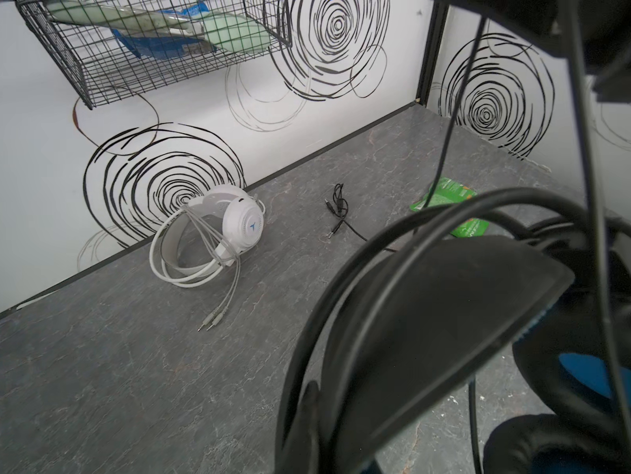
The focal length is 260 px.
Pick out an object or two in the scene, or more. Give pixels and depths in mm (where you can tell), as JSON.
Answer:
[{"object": "green packet", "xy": [448, 200]}, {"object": "white headphones", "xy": [215, 234], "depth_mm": 496}]

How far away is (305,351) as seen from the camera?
97mm

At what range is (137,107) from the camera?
1.633 feet

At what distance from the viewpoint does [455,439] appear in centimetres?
34.0

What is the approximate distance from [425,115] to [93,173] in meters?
0.814

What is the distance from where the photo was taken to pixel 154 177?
1.912ft

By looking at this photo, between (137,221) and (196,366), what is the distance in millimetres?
356

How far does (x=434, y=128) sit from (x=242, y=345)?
702mm

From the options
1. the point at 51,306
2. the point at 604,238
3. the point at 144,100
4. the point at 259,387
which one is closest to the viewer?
the point at 604,238

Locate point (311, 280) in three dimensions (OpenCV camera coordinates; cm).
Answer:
(-0.6, 7.7, 50.2)

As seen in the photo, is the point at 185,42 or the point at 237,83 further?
the point at 237,83

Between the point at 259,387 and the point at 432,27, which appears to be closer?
the point at 259,387

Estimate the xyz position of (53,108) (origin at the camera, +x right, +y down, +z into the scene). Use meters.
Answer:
(-0.411, -0.189, 0.440)

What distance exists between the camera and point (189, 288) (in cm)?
52.2

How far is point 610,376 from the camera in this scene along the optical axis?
10.8 centimetres

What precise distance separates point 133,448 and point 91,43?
533 mm

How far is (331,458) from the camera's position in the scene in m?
0.063

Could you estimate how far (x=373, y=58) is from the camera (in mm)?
685
